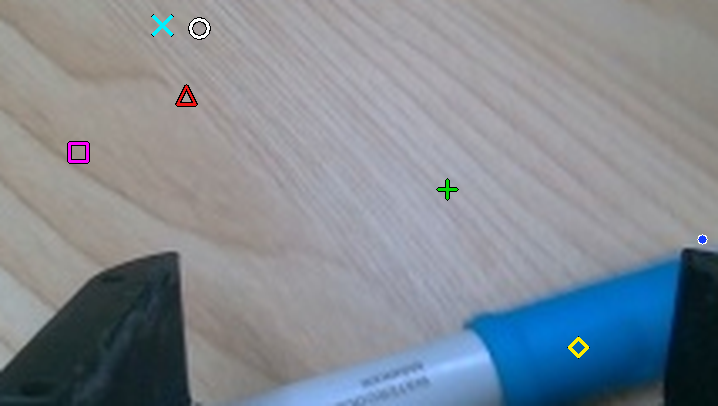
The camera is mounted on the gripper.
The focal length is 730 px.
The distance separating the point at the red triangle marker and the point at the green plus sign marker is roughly 2.1in.
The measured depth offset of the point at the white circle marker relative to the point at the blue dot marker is 0.9in.
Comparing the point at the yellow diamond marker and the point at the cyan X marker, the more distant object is the point at the cyan X marker.
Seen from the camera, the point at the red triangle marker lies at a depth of 5.7in.
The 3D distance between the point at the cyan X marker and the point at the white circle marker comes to 0.3in.
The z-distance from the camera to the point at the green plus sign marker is 5.3in.
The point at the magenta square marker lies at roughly 5.4in from the camera.
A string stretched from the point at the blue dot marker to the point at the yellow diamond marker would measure 1.6in.
